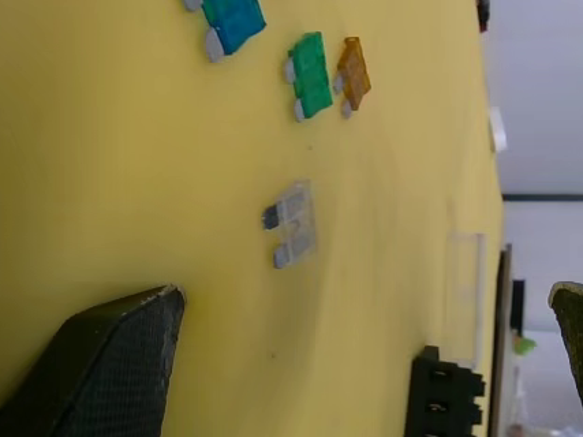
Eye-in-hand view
How far from the camera would you say the spot at column 342, row 70 is?
Options: 74.9cm | 16.6cm | 7.8cm | 35.3cm
16.6cm
How far into the scene is the spot at column 210, row 157, counting from the camera?
Options: 10.9cm | 7.1cm
10.9cm
Work out how far the spot at column 36, row 120 is from the camera's viewpoint.
Options: 13.3cm | 24.1cm | 7.3cm | 4.0cm
7.3cm
From the viewpoint of this shot, is the spot at column 336, row 3 under 40cm away?
Options: Yes | No
Yes
I want the one farther from the camera, the spot at column 413, row 433 or the spot at column 150, row 395.
Options: the spot at column 150, row 395 | the spot at column 413, row 433
the spot at column 413, row 433
Please report the distance between the lens and the spot at column 73, row 146.
Options: 7.8cm | 2.5cm | 1.4cm | 4.4cm
7.8cm
Between the spot at column 336, row 3 and the spot at column 342, row 70, how far is it?
Options: 2.2cm | 0.5cm | 1.1cm
2.2cm
